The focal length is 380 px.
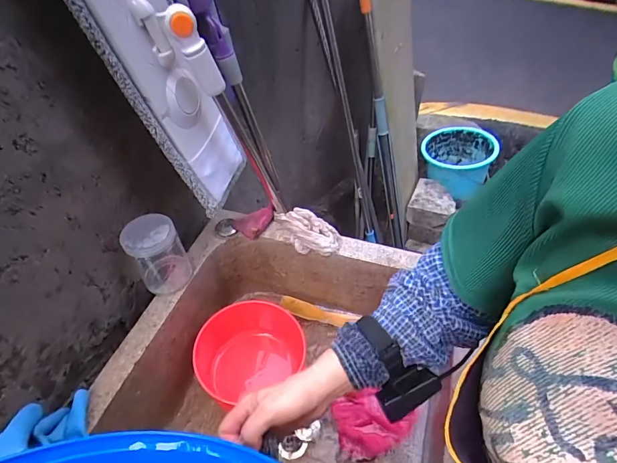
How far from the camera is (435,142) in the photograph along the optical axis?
180.1 cm

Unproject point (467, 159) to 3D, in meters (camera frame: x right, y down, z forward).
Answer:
(0.761, -0.344, 1.831)

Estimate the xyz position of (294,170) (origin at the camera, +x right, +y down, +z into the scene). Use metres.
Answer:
(-0.049, -0.221, 1.379)

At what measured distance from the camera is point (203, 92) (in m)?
0.57

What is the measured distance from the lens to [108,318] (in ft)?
2.08

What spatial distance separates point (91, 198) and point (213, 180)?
179 mm

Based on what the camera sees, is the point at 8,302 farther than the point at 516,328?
Yes

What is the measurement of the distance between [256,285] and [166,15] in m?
0.57

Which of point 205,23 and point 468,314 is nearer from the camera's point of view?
point 468,314

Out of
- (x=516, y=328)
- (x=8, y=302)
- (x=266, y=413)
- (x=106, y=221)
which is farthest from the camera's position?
(x=106, y=221)

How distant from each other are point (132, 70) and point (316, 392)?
438 mm

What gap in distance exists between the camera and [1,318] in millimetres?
450

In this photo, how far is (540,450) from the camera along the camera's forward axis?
21.9cm

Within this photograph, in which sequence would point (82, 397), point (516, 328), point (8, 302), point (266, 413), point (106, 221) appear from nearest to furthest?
point (516, 328) → point (266, 413) → point (8, 302) → point (82, 397) → point (106, 221)

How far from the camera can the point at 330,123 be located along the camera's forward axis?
1.34 meters

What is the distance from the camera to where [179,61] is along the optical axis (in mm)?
529

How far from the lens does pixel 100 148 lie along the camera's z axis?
53.4cm

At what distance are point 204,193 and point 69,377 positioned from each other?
344 mm

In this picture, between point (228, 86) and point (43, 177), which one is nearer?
point (43, 177)

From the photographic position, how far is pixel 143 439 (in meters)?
0.29

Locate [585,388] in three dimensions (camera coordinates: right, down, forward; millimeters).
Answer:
(145, 82, 200)

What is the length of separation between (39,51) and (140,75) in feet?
0.35

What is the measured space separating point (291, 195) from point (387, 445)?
96.2 cm
